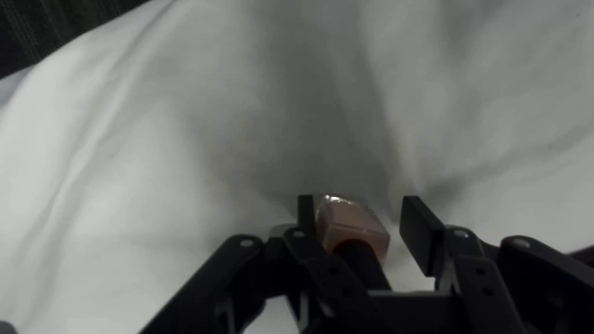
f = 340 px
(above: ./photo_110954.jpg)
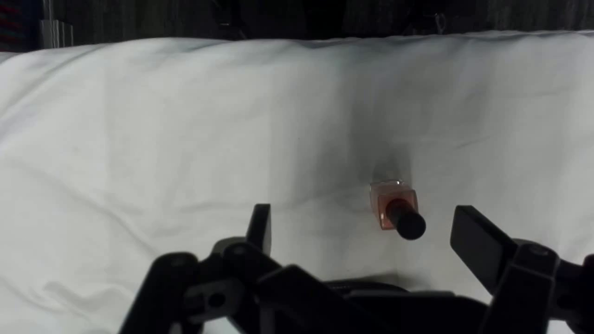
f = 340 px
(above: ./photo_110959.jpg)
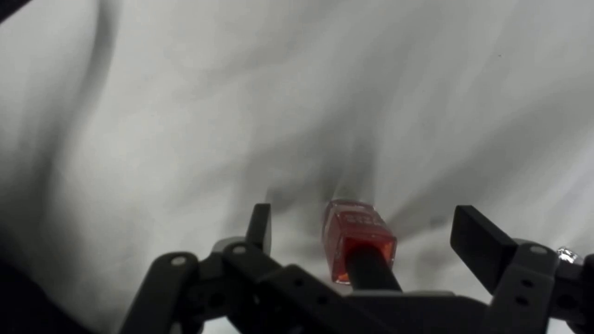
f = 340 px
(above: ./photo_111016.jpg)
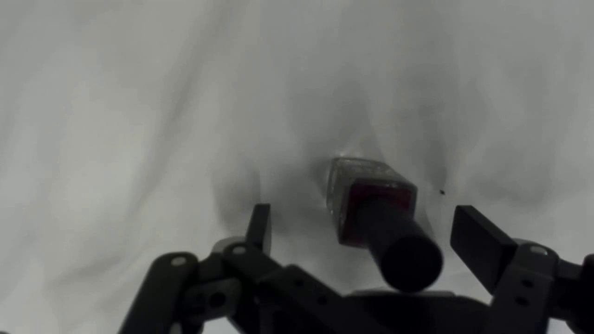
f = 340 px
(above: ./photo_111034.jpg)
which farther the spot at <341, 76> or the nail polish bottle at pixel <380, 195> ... spot at <341, 76>
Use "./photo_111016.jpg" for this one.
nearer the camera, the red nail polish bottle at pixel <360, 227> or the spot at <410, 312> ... spot at <410, 312>
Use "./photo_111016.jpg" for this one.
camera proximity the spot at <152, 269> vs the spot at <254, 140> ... spot at <152, 269>
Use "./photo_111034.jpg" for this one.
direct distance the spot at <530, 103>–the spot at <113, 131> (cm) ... 19.9
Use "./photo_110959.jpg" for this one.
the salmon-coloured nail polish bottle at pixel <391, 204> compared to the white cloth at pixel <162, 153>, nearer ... salmon-coloured nail polish bottle
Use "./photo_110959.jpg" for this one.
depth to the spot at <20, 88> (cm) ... 29.7
